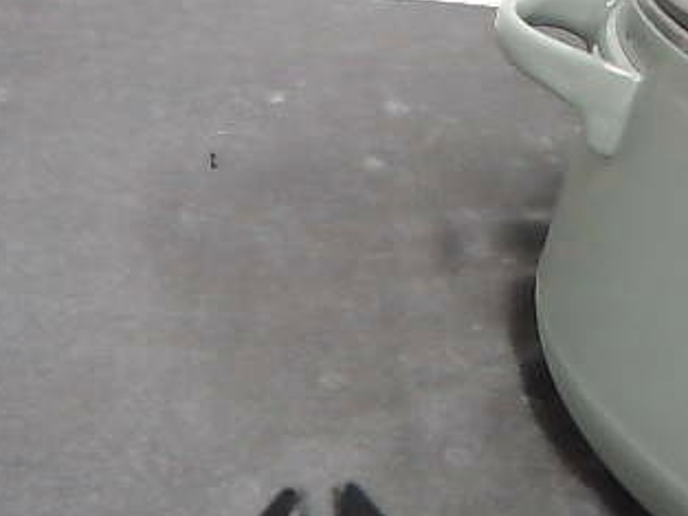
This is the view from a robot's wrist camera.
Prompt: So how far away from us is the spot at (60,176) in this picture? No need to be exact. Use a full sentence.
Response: The distance between the lens and the spot at (60,176) is 0.44 m.

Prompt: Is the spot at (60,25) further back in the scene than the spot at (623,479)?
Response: Yep.

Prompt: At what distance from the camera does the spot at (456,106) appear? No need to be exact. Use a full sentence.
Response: The image puts the spot at (456,106) at a depth of 0.57 m.

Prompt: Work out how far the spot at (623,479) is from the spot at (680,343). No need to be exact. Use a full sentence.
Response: The spot at (623,479) and the spot at (680,343) sit about 0.06 m from each other.

